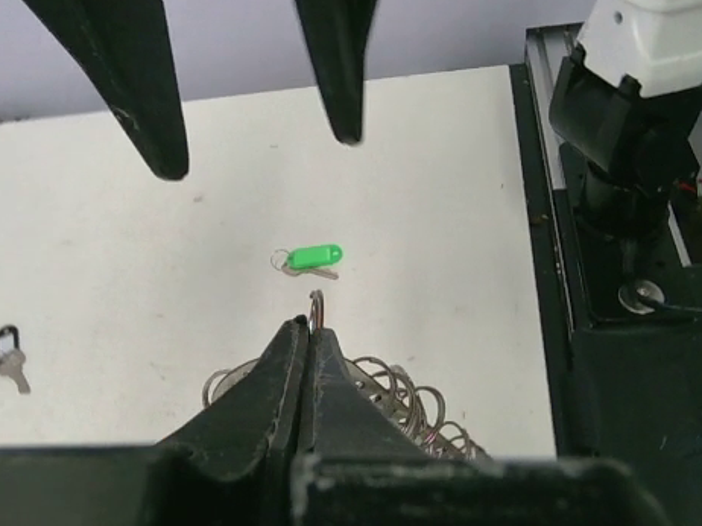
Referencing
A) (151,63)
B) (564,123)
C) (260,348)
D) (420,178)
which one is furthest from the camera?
(420,178)

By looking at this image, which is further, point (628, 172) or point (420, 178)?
point (420, 178)

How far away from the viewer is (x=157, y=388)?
1.519 feet

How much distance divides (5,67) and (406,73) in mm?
535

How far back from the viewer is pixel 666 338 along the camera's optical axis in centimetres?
41.5

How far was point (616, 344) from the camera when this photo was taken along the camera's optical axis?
42.0 cm

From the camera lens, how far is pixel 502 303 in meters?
0.460

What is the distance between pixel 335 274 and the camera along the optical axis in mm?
508

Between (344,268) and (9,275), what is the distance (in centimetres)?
34.3

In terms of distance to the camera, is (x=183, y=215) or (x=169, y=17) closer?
(x=183, y=215)

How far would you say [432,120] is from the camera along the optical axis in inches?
24.47

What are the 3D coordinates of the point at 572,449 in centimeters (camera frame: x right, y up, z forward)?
(14.0, -11.7, 37.9)

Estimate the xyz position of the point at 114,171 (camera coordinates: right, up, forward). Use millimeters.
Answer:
(-267, 104, 666)

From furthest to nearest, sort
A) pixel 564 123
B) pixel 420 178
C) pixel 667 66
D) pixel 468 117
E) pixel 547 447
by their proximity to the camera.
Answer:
1. pixel 468 117
2. pixel 420 178
3. pixel 564 123
4. pixel 547 447
5. pixel 667 66

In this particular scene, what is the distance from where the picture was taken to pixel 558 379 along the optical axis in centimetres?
41.4

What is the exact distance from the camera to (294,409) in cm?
9.2

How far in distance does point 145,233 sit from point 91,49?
0.452 metres

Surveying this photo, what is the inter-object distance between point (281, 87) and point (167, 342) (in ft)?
1.321

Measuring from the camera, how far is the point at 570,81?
1.311 feet

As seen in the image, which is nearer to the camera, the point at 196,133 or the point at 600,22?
the point at 600,22

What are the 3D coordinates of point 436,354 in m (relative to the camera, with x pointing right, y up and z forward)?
(0.063, -0.067, 0.439)

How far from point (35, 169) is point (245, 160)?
27.4 centimetres

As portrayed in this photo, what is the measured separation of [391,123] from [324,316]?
25.1 cm
